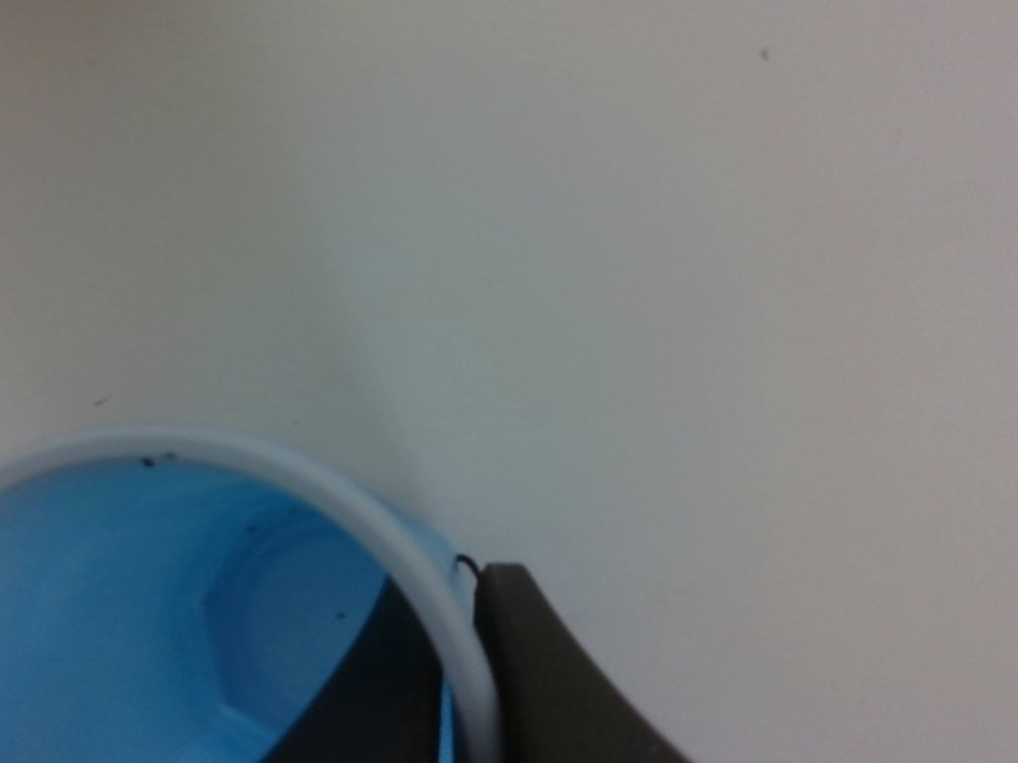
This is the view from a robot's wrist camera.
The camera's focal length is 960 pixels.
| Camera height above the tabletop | 18 cm. |
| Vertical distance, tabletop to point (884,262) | 0 cm. |
